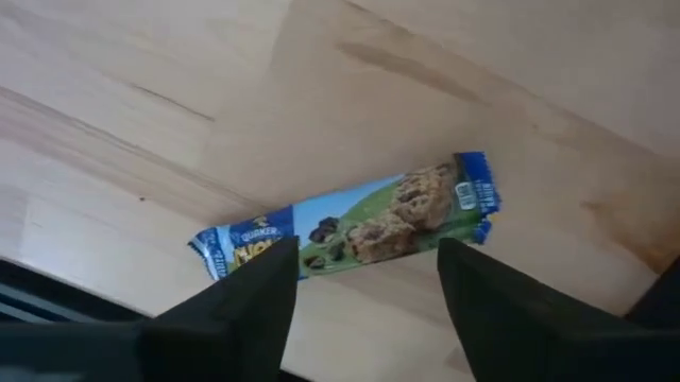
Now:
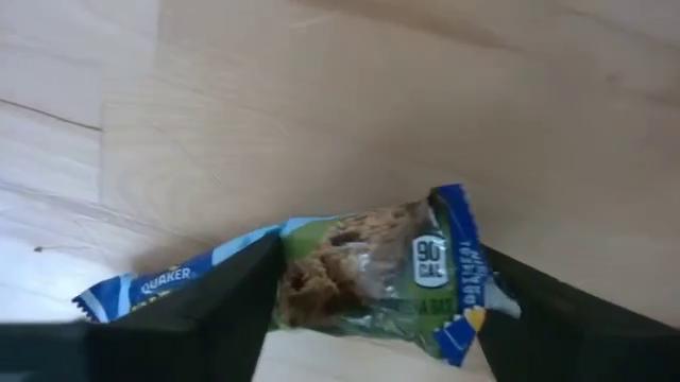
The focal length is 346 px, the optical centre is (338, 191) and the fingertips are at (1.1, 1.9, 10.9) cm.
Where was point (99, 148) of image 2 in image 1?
[208, 131]
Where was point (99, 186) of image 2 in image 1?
[200, 157]
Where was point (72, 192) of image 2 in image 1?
[180, 160]
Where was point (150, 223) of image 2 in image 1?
[231, 189]
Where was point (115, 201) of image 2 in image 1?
[209, 170]
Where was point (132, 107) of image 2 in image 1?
[239, 108]
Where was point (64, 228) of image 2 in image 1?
[165, 185]
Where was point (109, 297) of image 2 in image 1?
[212, 242]
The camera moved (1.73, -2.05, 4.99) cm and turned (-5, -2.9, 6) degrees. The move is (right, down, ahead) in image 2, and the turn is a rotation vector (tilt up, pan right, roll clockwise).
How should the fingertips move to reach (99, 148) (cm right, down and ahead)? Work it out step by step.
In image 1: (208, 131)
Lens distortion: small
Without the rotation = (208, 131) rotated by (5, 2.9, -6) degrees = (218, 114)
Parallax in x = 218 - 99 = 119 px
Pixels from centre = 218 - 338 = -120 px
Depth = (focal length · move right - pixels from centre · move ahead) / parallax = (346 · 1.73 - (-120) · 4.99) / 119 = (598.58 - (-598.8)) / 119 = 1197.38 / 119 = 10.1 cm
Right of the camera = (x - centre x) · depth / focal length = (99 - 338) · 10.1 / 346 = -7.0 cm
Down from the camera = (y - centre y) · depth / focal length = (148 - 191) · 10.1 / 346 = -1.3 cm
From the fingertips = (right, down, depth) - fingertips = (-7.0, -1.3, 10.1) - (1.1, 1.9, 10.9) = (-8.1, -3.2, -0.8) cm
Between the fingers? no
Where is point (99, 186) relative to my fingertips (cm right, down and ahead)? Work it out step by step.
In image 1: (200, 157)
Lens distortion: small
Without the rotation = (200, 157) rotated by (5, 2.9, -6) degrees = (214, 141)
Parallax in x = 214 - 99 = 115 px
Pixels from centre = 214 - 338 = -124 px
Depth = (focal length · move right - pixels from centre · move ahead) / parallax = (346 · 1.73 - (-124) · 4.99) / 115 = (598.58 - (-618.76)) / 115 = 1217.34 / 115 = 10.6 cm
Right of the camera = (x - centre x) · depth / focal length = (99 - 338) · 10.6 / 346 = -7.3 cm
Down from the camera = (y - centre y) · depth / focal length = (186 - 191) · 10.6 / 346 = -0.2 cm
From the fingertips = (right, down, depth) - fingertips = (-7.3, -0.2, 10.6) - (1.1, 1.9, 10.9) = (-8.4, -2.1, -0.3) cm
Between the fingers? no
